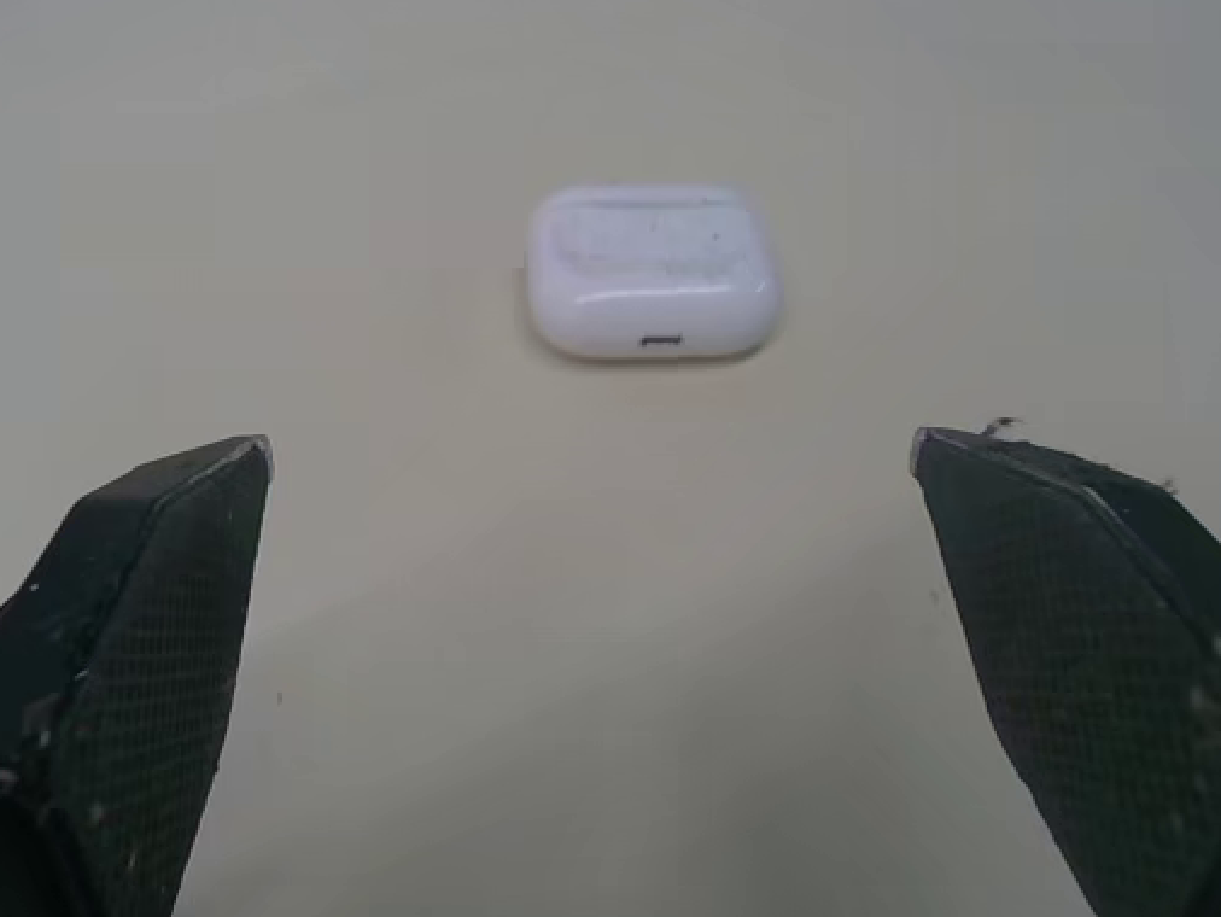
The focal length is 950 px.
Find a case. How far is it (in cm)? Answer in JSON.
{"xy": [652, 271], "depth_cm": 19.6}
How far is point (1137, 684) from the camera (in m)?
0.066
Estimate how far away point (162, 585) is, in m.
0.071
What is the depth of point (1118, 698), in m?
0.068
